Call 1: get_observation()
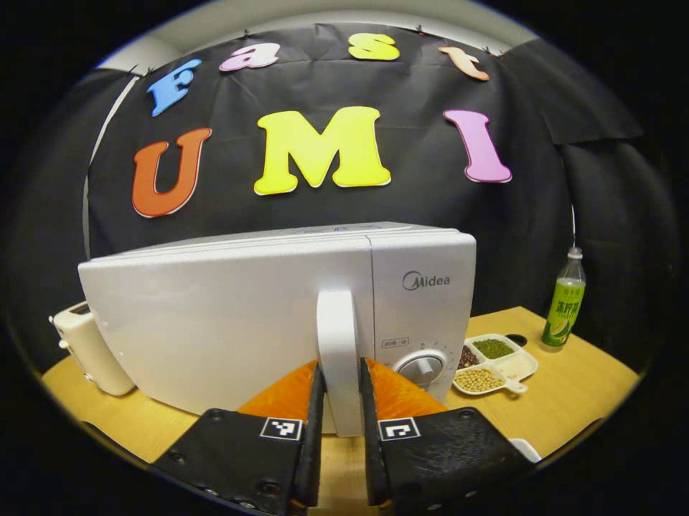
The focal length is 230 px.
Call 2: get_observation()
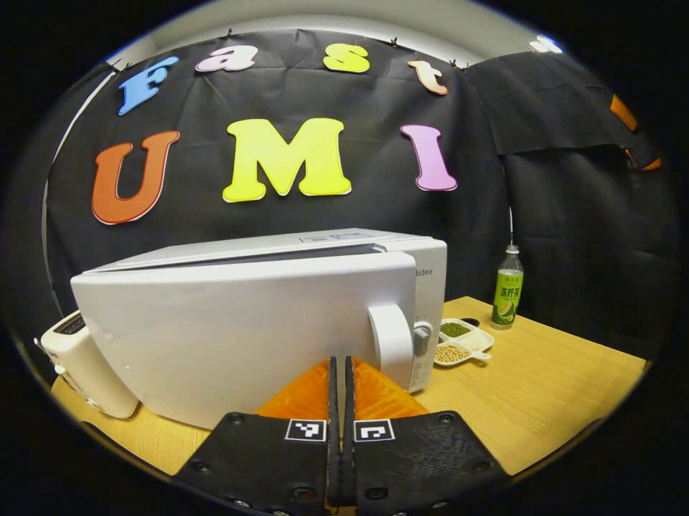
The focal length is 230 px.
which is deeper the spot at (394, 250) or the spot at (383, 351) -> the spot at (394, 250)
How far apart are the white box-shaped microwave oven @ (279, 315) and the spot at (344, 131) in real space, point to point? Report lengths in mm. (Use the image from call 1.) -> roughly 555 mm
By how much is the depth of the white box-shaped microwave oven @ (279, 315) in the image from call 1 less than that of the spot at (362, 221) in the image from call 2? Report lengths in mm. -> 473 mm
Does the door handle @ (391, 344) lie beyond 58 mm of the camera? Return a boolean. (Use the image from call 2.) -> true
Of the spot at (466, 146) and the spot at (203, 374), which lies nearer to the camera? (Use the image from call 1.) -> the spot at (203, 374)
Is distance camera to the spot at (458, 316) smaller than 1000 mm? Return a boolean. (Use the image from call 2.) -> true
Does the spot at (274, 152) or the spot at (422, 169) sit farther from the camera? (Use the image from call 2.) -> the spot at (422, 169)
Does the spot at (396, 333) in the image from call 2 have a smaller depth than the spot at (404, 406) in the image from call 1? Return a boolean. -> false
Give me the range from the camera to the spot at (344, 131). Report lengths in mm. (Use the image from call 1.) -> roughly 502 mm
